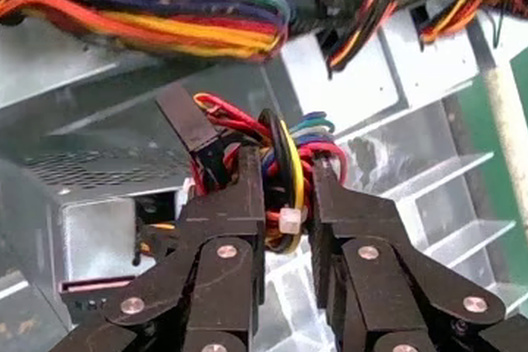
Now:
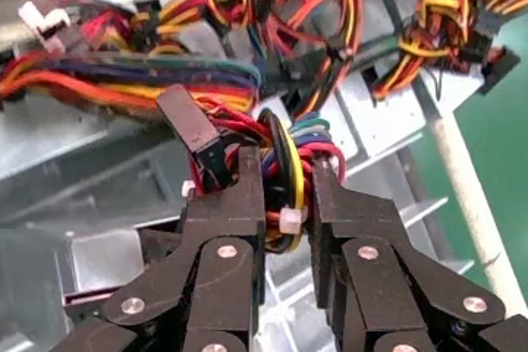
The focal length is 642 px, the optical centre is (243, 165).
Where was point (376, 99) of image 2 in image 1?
[424, 41]
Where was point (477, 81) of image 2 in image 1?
out of view
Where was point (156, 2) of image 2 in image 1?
out of view
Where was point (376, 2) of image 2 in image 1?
out of view
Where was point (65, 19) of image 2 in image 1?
out of view
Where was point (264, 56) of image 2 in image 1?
out of view
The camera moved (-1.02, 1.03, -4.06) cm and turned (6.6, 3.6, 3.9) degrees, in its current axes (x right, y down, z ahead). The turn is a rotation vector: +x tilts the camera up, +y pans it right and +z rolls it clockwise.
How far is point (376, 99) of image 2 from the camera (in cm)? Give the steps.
Match in image 1: (424, 41)
Lens distortion: small
Without the rotation = (424, 41) rotated by (-6.6, -3.6, -3.9) degrees = (373, 107)
Shift in y = 107 - 99 = 8 px, too small to triangulate
Depth ≈ 49.6 cm
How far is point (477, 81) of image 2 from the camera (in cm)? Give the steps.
Match in image 1: out of view, so can't triangulate
Depth ≈ 57.3 cm
